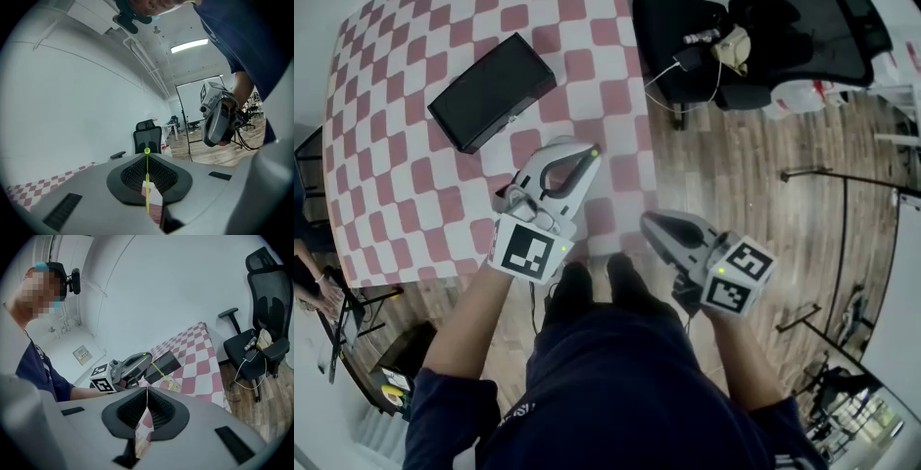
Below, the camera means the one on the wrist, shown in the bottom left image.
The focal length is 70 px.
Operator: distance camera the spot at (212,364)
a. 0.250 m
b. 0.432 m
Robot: a.
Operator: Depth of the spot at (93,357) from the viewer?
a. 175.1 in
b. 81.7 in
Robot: b.
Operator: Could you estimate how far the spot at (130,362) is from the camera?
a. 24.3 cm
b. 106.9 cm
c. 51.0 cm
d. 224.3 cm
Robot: a.
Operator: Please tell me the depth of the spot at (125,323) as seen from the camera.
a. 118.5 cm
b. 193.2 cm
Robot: a.
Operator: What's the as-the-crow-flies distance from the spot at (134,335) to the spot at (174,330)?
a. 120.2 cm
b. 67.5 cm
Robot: b.
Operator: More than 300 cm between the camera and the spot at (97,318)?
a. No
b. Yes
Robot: a.
